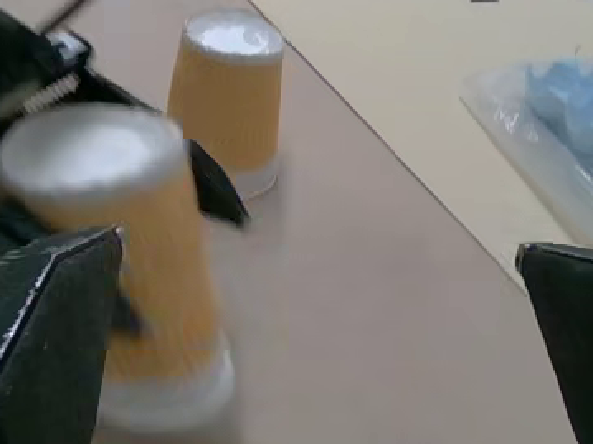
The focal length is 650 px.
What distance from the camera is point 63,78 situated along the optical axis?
22.0 cm

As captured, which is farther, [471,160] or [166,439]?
[471,160]

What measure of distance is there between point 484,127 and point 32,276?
1.451ft

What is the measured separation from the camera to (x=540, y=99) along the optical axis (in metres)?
0.465

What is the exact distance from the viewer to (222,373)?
0.847 feet

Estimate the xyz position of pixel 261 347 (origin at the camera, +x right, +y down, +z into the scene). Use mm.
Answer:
(-16, 56, 292)

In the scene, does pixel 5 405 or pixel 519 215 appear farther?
pixel 519 215

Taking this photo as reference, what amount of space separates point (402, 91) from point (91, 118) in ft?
1.104

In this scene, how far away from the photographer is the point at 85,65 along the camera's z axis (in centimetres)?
23.1

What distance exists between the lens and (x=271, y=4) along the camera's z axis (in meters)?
0.587

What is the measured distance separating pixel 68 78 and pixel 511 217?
281 mm

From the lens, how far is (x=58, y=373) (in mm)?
72

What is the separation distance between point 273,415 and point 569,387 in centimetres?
19.3

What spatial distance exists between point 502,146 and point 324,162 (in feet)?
0.432

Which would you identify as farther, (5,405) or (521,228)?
(521,228)

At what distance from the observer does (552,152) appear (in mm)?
439

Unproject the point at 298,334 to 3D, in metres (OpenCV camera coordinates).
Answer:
(0.001, 0.052, 0.303)

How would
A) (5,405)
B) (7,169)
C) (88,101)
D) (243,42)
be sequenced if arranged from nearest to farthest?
(5,405), (7,169), (88,101), (243,42)

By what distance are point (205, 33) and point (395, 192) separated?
0.153 m

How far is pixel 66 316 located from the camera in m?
0.075

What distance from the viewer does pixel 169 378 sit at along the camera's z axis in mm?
235

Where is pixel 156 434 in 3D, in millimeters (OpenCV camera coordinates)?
(-54, 82, 250)

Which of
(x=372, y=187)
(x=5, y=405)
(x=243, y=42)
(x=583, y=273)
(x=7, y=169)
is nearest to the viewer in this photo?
(x=5, y=405)
